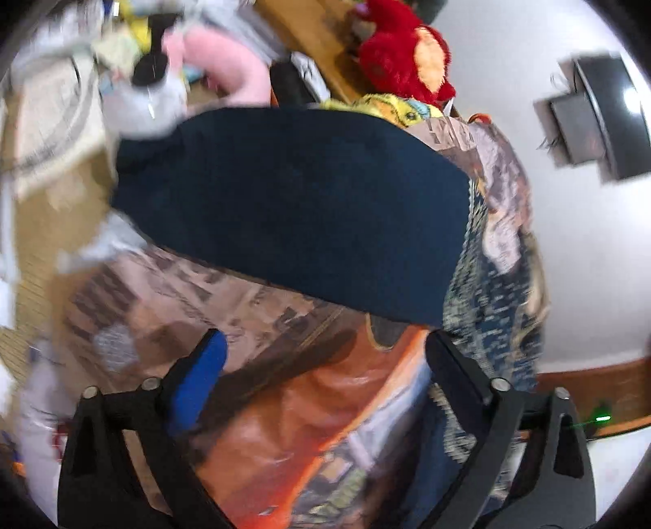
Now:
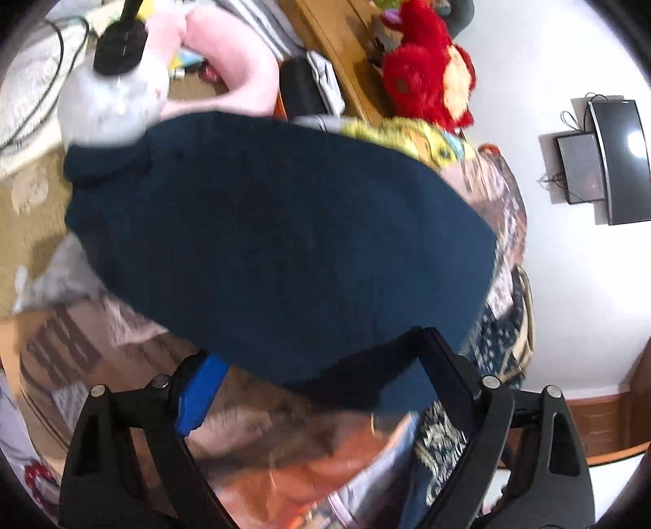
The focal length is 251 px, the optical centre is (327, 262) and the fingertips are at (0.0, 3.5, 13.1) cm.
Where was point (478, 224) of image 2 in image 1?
[444, 166]
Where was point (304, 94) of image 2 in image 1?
[293, 89]
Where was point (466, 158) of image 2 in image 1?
[431, 117]
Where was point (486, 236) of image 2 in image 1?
[455, 175]
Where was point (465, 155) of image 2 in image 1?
[431, 115]
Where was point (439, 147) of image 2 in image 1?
[406, 112]
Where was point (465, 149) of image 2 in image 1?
[431, 111]
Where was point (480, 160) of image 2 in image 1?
[452, 120]
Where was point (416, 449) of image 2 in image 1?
[430, 392]
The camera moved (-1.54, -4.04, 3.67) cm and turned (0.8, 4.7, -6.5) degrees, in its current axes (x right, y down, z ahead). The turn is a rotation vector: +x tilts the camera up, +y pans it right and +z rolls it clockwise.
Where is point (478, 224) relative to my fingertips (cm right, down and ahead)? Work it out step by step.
Same point in image 1: (444, 166)
Lens distortion: significant, but it mostly cancels in the depth
Without the rotation = (444, 166) rotated by (-0.8, -4.7, 6.5) degrees = (429, 185)
Shift in x = 429 − 478 = -49 px
Pixels from centre = 429 − 327 = 102 px
Depth = (focal length × move right − pixels from centre × move ahead) ÷ shift = (251 × (-1.54) − 102 × 3.67) ÷ (-49) = (-386.54 − 374.34) ÷ (-49) = -760.88 ÷ (-49) = 15.5 cm
Right of the camera ≈ 10.9 cm
Down from the camera ≈ -2.8 cm
From the fingertips = (right, down, depth) − fingertips = (10.9, -2.8, 15.5) − (0.0, 3.5, 13.1) = (10.9, -6.3, 2.4) cm
If I closed now, would that point be between the fingertips? no
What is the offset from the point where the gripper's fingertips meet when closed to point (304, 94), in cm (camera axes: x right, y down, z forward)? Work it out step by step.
Same point in image 1: (293, 89)
Lens distortion: too large to triangulate
Estimated depth ≈ 23.6 cm
Right of the camera ≈ -2.6 cm
Down from the camera ≈ -19.1 cm
From the fingertips = (right, down, depth) − fingertips = (-2.6, -19.1, 23.6) − (0.0, 3.5, 13.1) = (-2.6, -22.6, 10.5) cm
If I closed now, would that point be between the fingertips? no
